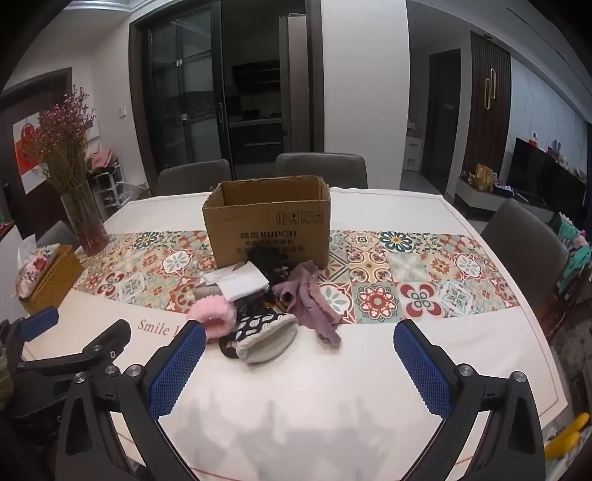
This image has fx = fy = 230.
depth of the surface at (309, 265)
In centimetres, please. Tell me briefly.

Looks like 44.8 cm.

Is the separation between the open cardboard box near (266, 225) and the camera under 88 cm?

yes

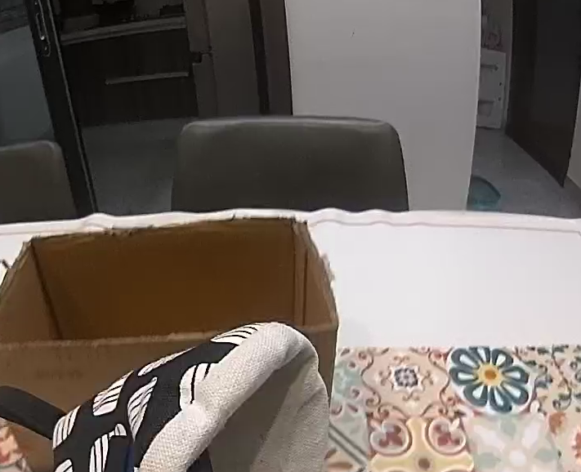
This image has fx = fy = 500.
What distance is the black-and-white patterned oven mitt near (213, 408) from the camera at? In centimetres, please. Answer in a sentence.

I'd say 10.9 cm.

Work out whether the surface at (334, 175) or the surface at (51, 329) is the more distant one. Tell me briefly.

Farther: the surface at (334, 175)

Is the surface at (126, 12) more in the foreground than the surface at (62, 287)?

no

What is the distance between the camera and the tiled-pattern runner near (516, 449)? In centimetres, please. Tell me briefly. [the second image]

39.2 cm.

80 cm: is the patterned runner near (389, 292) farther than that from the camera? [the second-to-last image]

no

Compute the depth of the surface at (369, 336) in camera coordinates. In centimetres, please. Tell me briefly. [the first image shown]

Depth: 34.6 cm.

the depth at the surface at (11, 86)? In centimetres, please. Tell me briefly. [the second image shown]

Depth: 153.9 cm.

